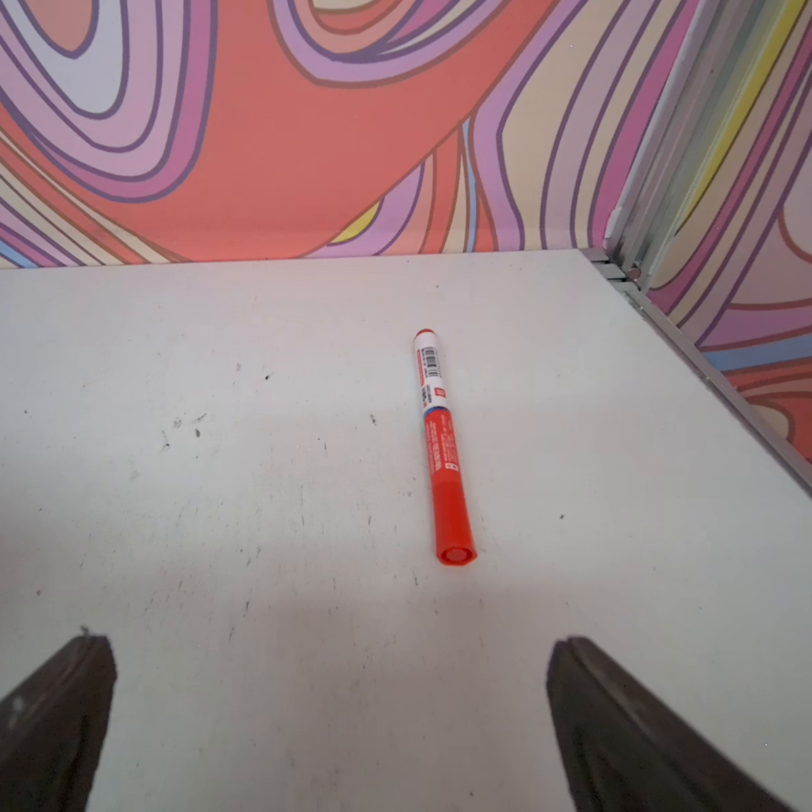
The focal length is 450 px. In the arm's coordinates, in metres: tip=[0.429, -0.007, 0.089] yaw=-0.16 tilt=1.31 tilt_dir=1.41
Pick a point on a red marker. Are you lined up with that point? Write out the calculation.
Red marker: pixel (457, 551)
Spot straight below the gripper: (336, 766)
Offset right in the image ≈ 0.050 m
Offset up in the image ≈ 0.068 m
Image right, in the arm's axes = (cos(yaw), sin(yaw)) = (cos(-0.16), sin(-0.16)) = (0.987, -0.159)
Image up, in the arm's axes = (-sin(yaw), cos(yaw)) = (0.159, 0.987)
Move = offset right × image right + offset up × image up = 0.050 × (0.987, -0.159) + 0.068 × (0.159, 0.987) = (0.060, 0.059) m
New position = tip + move = (0.429, -0.007) + (0.060, 0.059) = (0.489, 0.052) m
Length of the move = √(0.060² + 0.059²) = 0.084 m
Lined up (within 0.02 m)? 0.084 ≥ 0.02, so no
